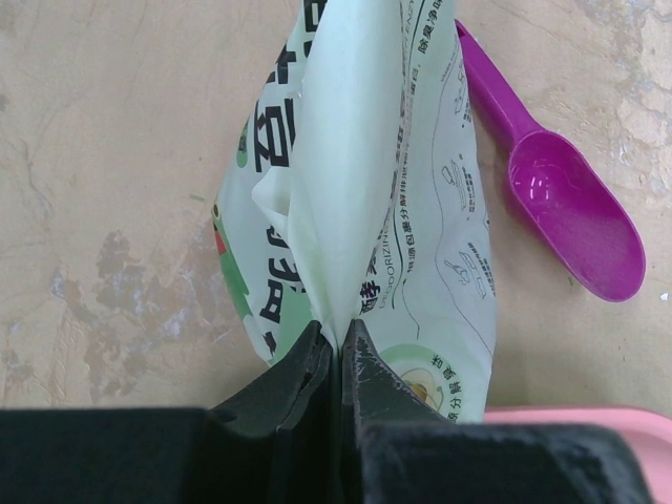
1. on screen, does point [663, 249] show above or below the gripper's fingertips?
In the image, point [663, 249] is above the gripper's fingertips.
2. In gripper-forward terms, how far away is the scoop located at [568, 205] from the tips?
Looks like 15.7 cm.
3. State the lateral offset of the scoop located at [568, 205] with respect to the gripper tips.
15.1 cm to the right, more or less.
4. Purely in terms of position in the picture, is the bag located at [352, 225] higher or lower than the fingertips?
In the picture, the bag located at [352, 225] appears higher than the fingertips.
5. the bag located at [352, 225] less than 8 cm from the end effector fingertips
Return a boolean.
true
